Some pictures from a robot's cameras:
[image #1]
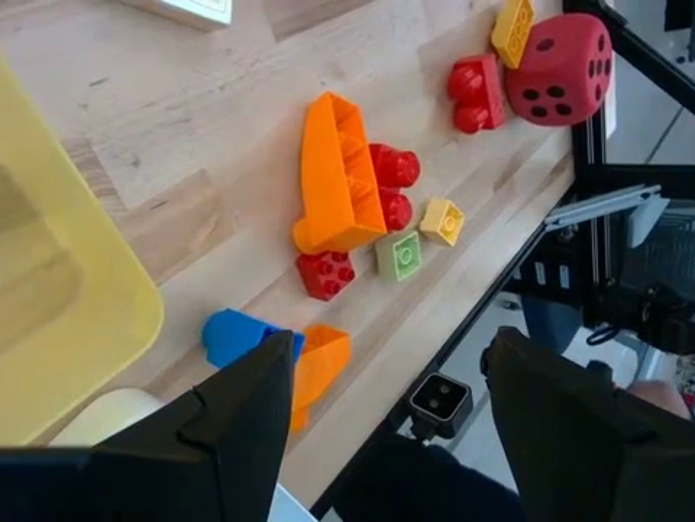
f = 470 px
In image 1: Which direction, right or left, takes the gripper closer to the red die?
Right
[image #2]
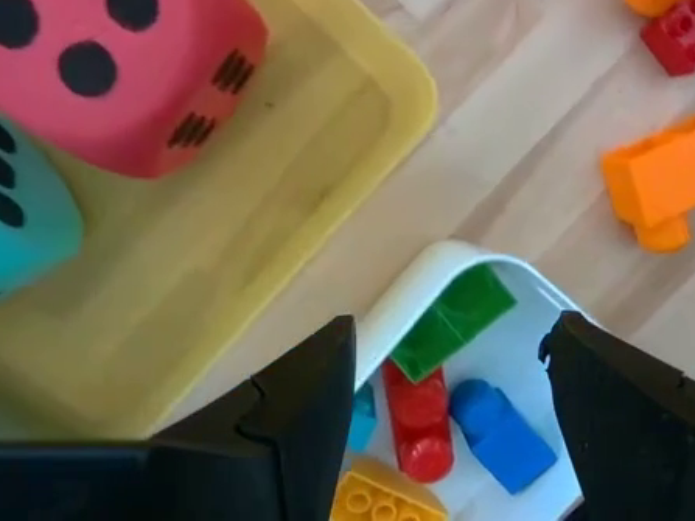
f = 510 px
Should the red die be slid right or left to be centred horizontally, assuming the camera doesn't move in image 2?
Right
